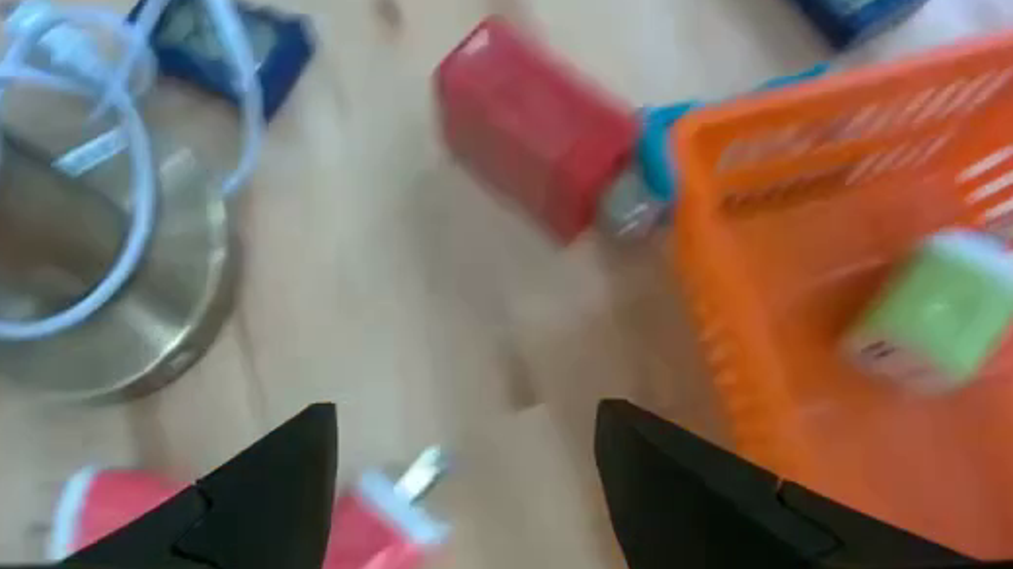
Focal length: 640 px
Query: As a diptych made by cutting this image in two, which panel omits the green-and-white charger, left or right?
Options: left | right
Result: left
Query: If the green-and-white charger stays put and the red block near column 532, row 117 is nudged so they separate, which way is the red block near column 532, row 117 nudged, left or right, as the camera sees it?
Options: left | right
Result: left
